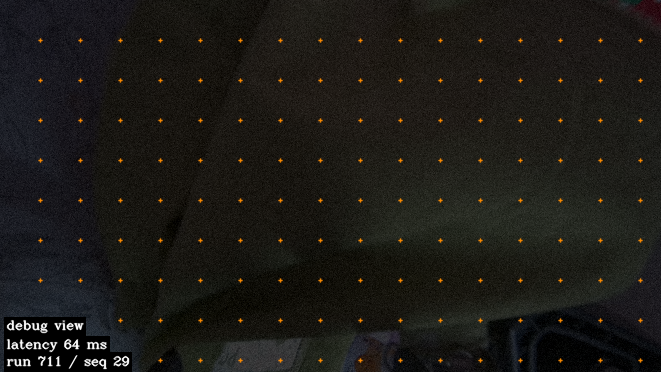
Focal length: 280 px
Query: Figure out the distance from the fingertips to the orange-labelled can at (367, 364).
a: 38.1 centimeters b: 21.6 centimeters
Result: a
